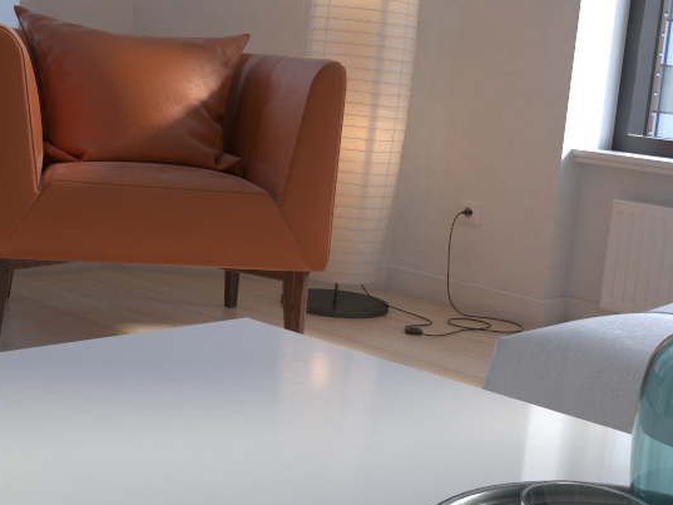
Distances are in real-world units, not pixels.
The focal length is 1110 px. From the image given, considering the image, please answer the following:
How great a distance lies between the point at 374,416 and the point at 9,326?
2.18 metres

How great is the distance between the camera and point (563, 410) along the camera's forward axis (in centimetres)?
154

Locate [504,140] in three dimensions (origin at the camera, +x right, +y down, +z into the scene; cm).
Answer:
(57, -38, 372)

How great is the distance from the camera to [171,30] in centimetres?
387

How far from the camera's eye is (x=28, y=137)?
2574 millimetres

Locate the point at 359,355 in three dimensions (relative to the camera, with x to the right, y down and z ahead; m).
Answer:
(0.03, 0.12, 1.27)

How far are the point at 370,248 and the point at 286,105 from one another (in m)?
0.84

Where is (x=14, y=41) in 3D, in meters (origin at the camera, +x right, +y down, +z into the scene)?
(-0.73, -0.48, 2.53)

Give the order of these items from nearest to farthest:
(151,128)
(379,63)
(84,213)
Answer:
(84,213), (151,128), (379,63)

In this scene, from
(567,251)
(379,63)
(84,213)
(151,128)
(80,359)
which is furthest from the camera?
(567,251)

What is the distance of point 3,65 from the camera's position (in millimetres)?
2525

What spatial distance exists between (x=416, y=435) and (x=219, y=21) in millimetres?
3073

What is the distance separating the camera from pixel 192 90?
9.93ft

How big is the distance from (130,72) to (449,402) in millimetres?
2060

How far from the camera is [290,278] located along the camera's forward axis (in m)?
2.87

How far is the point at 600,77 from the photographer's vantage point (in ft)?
12.1

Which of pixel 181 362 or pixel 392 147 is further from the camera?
pixel 392 147

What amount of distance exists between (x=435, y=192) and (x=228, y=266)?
132 centimetres

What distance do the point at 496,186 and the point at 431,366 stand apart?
0.93 m

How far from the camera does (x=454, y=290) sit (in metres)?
3.87

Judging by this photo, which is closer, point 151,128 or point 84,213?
point 84,213

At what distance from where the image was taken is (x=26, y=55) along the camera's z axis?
261 cm

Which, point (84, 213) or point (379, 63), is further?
point (379, 63)
